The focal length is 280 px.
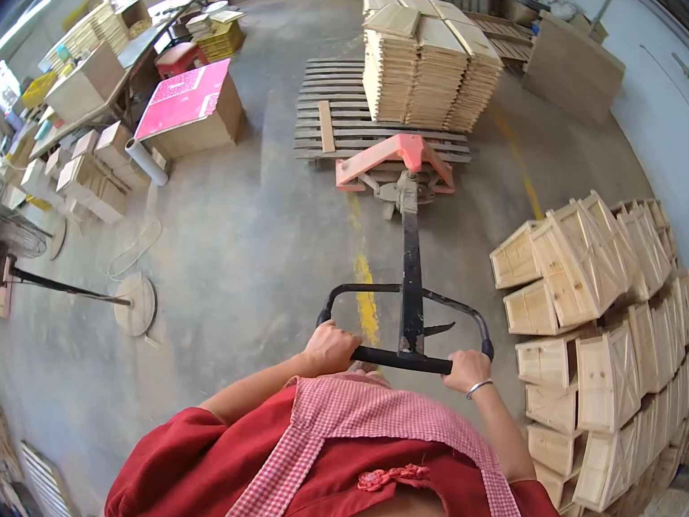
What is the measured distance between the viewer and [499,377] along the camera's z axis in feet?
4.046

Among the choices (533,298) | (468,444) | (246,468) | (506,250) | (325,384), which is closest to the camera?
(246,468)

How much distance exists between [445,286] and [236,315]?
42.27 inches

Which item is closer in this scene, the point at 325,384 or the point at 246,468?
the point at 246,468

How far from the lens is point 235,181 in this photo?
1.542 meters

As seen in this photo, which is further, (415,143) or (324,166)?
(324,166)

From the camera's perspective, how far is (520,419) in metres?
1.168

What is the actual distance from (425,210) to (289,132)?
91.0 centimetres

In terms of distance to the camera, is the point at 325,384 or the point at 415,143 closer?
the point at 325,384

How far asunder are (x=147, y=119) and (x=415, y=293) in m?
1.749

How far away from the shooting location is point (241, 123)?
5.095 ft

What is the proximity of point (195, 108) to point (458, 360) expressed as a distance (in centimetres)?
165.4

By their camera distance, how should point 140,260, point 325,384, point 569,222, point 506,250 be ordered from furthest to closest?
point 140,260 > point 506,250 > point 569,222 > point 325,384

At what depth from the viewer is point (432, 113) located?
1.363 metres

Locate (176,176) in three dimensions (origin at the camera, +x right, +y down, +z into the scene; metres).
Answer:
(-1.115, -0.545, 1.546)

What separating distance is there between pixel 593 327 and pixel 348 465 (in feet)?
4.584

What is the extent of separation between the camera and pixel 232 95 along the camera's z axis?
1.504 metres

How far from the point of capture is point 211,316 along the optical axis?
4.130ft

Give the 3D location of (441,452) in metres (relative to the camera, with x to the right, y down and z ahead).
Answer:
(0.088, 0.178, 0.199)

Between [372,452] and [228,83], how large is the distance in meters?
2.008

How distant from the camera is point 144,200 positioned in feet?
4.839

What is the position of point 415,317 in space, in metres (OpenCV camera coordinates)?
(0.150, 0.126, 0.570)

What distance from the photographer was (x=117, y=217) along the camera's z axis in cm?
142.3
